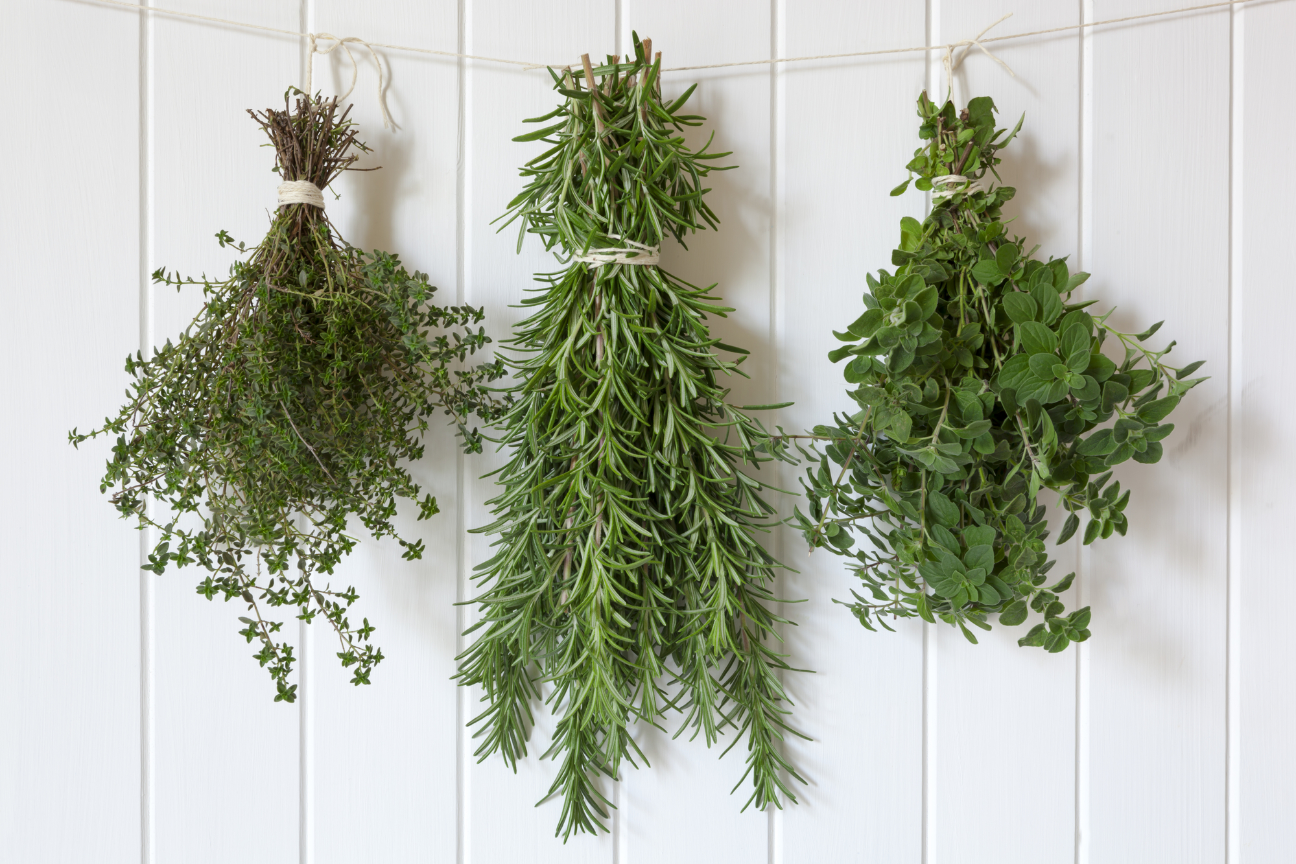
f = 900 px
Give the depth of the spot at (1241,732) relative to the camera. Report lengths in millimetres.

446

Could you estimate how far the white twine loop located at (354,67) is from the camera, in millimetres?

429

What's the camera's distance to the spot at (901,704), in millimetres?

437

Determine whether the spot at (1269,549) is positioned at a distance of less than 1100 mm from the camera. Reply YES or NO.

YES

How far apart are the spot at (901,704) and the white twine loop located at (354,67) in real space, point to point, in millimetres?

401

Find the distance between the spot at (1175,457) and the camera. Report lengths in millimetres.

444

